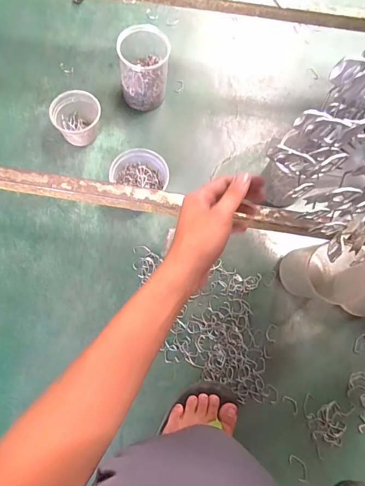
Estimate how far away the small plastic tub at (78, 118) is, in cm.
75.1
